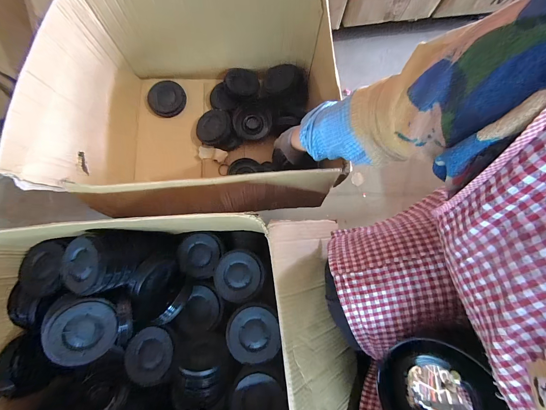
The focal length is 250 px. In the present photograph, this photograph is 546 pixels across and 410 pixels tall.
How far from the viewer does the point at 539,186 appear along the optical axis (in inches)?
6.76

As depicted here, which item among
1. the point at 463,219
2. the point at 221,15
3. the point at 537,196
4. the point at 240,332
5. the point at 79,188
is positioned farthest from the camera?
the point at 221,15

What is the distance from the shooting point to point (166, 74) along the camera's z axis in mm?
853

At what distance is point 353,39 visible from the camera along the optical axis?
129.0 centimetres

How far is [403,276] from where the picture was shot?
1.057ft

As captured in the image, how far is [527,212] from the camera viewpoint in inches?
7.11

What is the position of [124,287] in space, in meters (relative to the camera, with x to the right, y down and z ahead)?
(-0.332, 0.184, 0.561)

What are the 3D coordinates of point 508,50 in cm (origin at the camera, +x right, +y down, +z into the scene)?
(16.5, -10.8, 17.6)

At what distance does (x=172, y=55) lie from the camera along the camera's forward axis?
2.514 feet

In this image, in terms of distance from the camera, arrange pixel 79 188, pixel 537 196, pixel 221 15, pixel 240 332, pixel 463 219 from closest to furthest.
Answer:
pixel 537 196 < pixel 463 219 < pixel 79 188 < pixel 240 332 < pixel 221 15

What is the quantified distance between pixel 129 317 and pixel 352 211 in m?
0.96

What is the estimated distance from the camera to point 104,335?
52.2cm

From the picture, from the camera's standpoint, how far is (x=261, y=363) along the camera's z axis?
1.734ft

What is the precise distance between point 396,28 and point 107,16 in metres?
1.32

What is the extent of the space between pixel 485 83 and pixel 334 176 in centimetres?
34.0

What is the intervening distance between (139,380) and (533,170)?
717 mm

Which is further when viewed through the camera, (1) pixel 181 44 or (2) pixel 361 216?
(2) pixel 361 216

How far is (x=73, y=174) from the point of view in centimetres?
63.0

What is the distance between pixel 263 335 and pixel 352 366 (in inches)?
7.61

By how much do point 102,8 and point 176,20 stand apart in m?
0.17

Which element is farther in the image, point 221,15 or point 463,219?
point 221,15

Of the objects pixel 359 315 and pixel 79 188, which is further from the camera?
pixel 79 188

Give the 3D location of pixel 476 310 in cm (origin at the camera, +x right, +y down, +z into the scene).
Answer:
(18.6, 9.6, 22.8)
